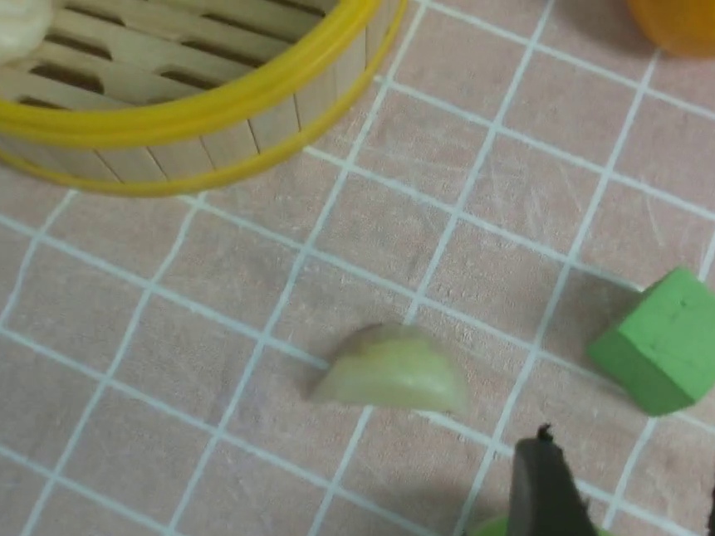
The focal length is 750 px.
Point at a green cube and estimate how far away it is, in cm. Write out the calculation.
Position in the image: (667, 353)
Edges: (635, 308), (714, 384)
Size in pixels = sqrt((714 - 635)**2 + (384 - 308)**2) = 110 px
True size ~ 3.6 cm
Depth = focal length * true size / size in pixels = 750 * 3.6 / 110 = 24.5 cm
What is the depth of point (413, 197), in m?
0.30
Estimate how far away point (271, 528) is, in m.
0.28
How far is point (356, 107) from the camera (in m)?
0.31
